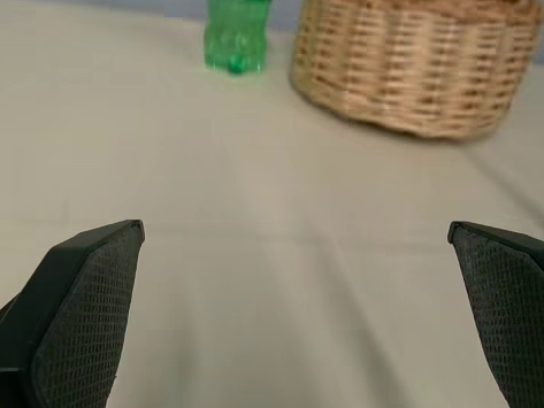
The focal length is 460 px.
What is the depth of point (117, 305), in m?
0.087
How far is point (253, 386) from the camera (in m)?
0.169
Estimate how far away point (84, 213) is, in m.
0.236
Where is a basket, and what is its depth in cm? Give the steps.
Location: (415, 51)
Opposite edges: (298, 32), (539, 32)
Apparent span = 539 - 298 = 241 px
Real span: about 18.5 cm
Depth = focal length * real span / apparent span = 460 * 18.5 / 241 = 35.3 cm
